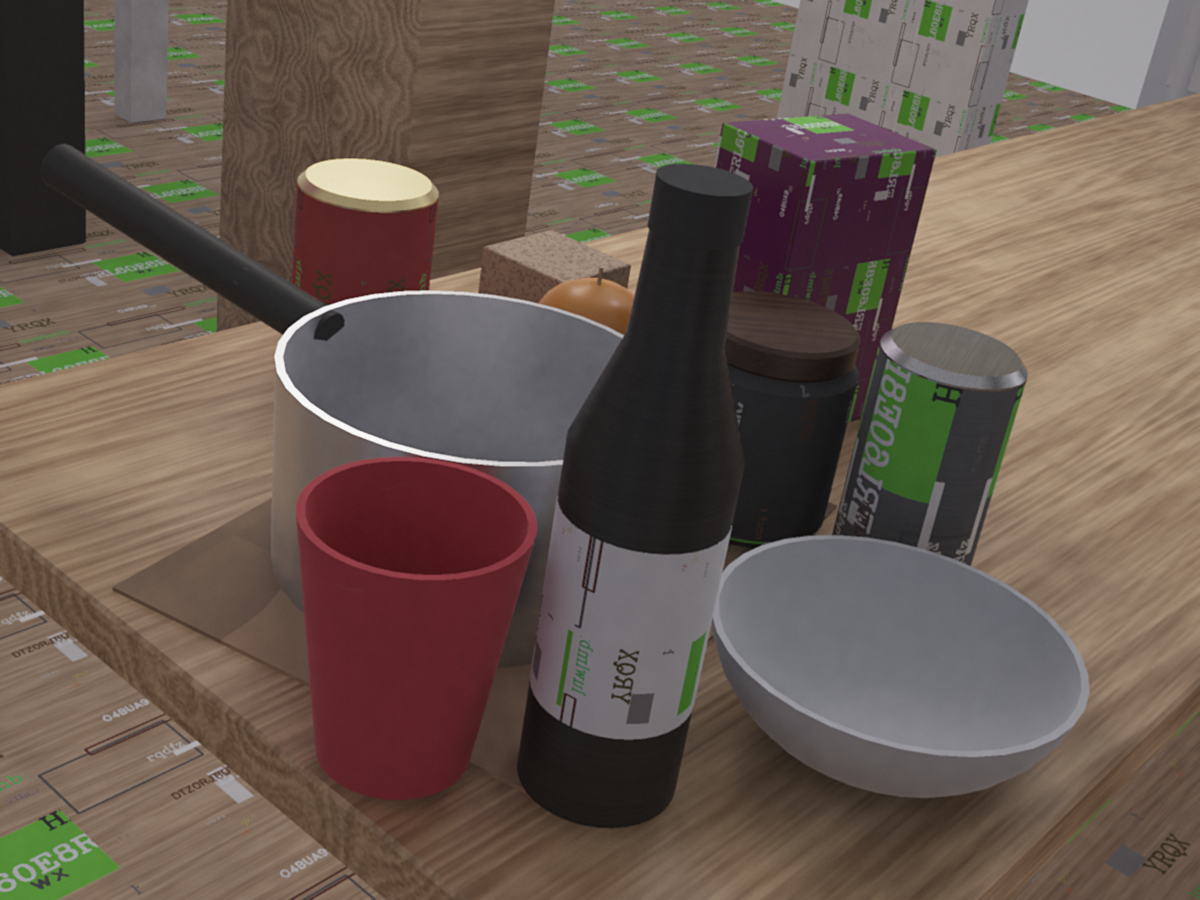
Seen from the camera, pixel column 79, row 305 lies at a depth of 2464mm.
Measured in 3D, the distance from pixel column 493, row 51 to the cup at pixel column 405, row 630 is 1522mm.
Seen from the camera, the bowl at pixel column 895, row 664 lies at a depth of 654mm.
The jar at pixel column 788, row 411 sits 697mm from the camera.
